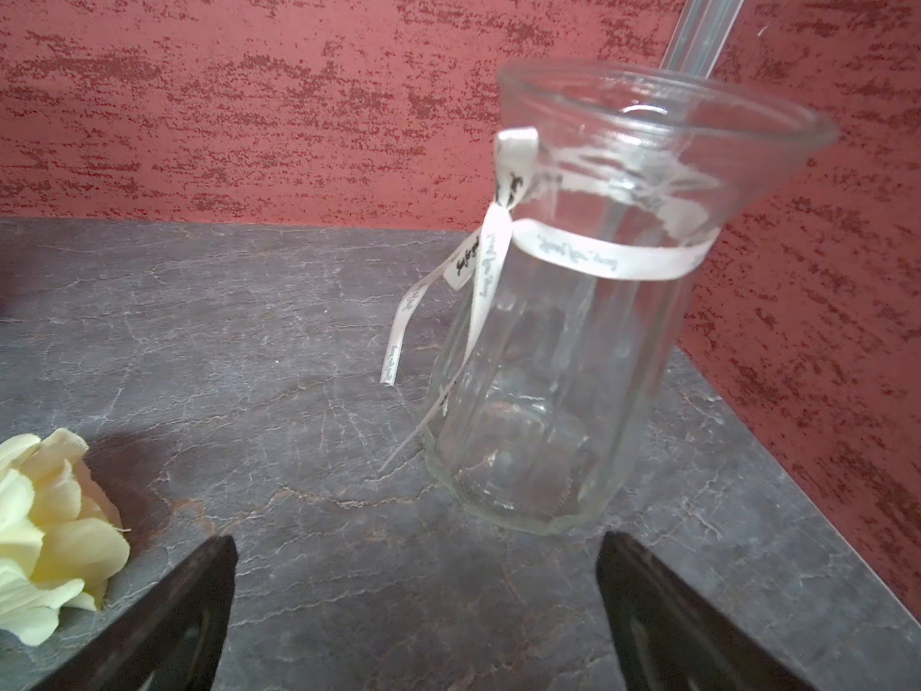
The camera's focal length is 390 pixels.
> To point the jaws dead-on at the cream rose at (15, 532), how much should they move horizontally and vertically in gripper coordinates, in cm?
left 13.3, down 2.4
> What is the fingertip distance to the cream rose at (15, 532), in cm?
13.7
